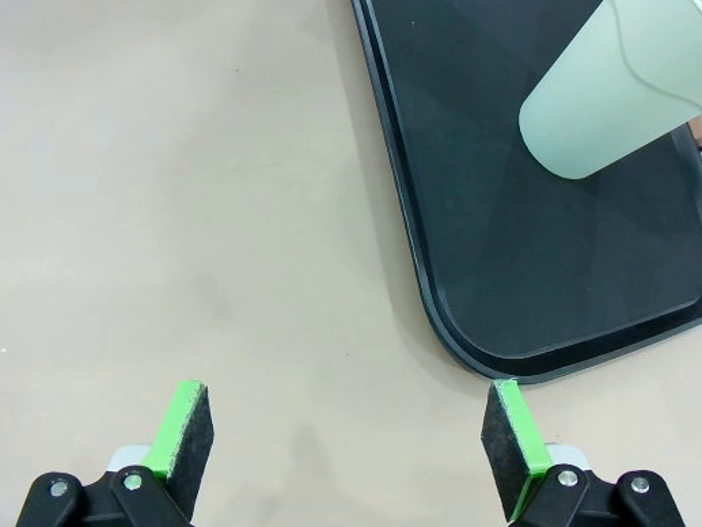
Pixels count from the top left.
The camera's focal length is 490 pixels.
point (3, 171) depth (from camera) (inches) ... 9.3
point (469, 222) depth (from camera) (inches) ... 10.8
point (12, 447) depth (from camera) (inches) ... 8.1
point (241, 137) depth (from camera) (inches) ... 10.6
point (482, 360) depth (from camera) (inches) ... 9.9
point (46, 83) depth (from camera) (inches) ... 10.0
